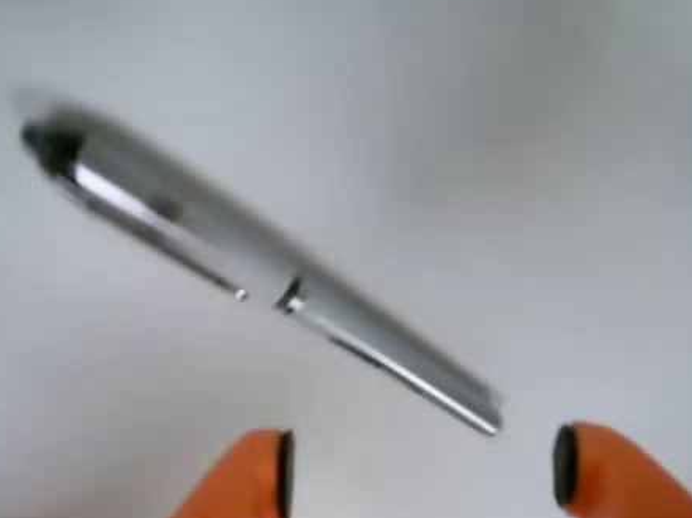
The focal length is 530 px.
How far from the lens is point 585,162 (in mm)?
155

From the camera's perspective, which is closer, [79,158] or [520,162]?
[79,158]

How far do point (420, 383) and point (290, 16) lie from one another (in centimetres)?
9.6

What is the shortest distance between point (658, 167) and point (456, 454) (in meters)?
0.105

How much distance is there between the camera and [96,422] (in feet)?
0.407

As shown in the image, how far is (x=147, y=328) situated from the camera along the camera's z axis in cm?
12.3

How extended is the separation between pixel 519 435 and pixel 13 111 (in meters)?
0.158

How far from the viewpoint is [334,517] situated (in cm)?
15.0

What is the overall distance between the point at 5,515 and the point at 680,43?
0.215m

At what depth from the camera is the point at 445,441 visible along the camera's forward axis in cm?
15.7

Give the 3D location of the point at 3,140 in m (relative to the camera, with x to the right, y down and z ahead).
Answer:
(-0.068, -0.023, 0.110)

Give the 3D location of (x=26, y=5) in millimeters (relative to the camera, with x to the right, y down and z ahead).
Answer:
(-61, -49, 109)

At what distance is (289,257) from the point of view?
0.132 meters

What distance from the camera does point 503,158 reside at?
0.478 feet

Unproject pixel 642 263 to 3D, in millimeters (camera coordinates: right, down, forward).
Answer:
(93, 2, 168)

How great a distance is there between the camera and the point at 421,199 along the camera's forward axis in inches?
5.49

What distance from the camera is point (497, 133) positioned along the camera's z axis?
0.144 m

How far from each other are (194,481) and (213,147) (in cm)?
8.4

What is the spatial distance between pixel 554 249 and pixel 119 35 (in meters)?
0.122

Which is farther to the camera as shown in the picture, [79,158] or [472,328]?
[472,328]
